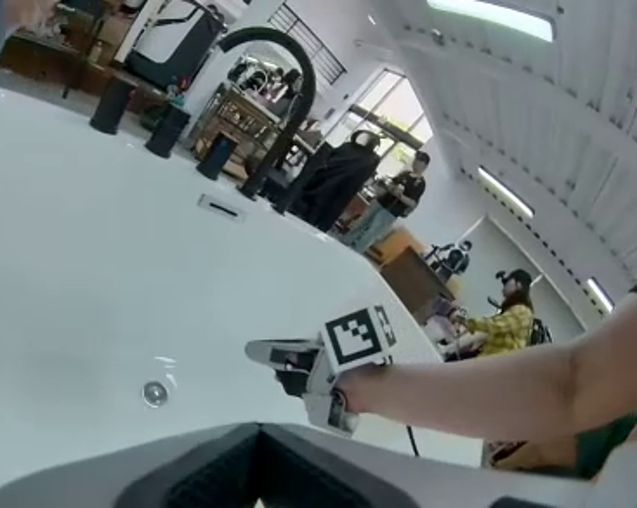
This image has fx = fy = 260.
Question: Compute the depth of pixel (x=198, y=118) in camera coordinates. A rough figure will do.
Answer: approx. 2.5 m

Question: Does the camera see pixel (x=73, y=389) from a shorter distance than pixel (x=424, y=307)? Yes or no?
Answer: yes

Question: Which object lies further away from the lens, pixel (x=212, y=130) or pixel (x=452, y=151)?
Answer: pixel (x=452, y=151)

Question: Can you tell how far pixel (x=177, y=70) is from the camera? A rough figure will do.
Answer: approx. 2.4 m

